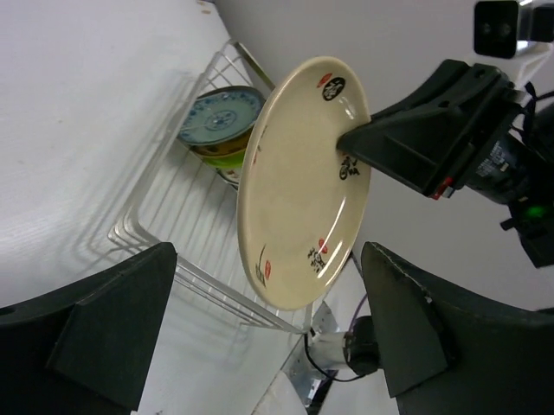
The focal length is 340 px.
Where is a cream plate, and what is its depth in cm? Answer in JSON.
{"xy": [303, 190], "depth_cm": 21.3}
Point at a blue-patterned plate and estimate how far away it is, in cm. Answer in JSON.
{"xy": [223, 112], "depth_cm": 52.6}
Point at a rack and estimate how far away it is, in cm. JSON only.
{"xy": [179, 203], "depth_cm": 49.5}
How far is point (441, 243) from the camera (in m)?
0.786
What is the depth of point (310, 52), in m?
0.767
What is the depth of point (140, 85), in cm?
50.4
